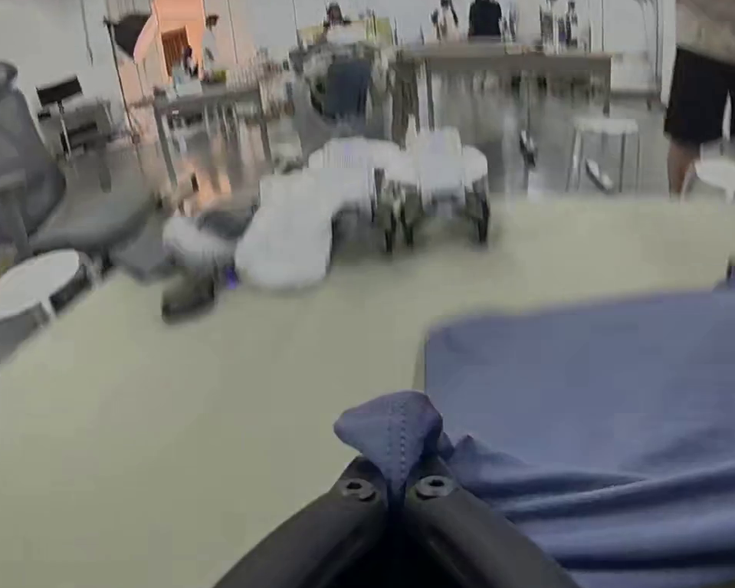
Estimate how far from the lens point column 144, row 132 is. Use m. Roughly 5.59 metres.
Estimate how far from the lens point column 184, row 45 is. Use m. Roughly 5.81 metres.
Estimate how far from the lens point column 33, row 224 is. Use m. Roughly 1.39 metres.
